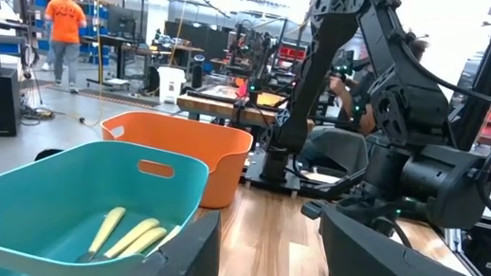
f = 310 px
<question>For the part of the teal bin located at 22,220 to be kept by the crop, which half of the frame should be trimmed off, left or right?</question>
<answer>right</answer>
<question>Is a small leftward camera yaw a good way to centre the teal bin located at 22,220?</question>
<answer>yes</answer>
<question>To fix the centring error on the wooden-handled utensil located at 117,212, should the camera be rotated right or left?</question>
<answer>left</answer>
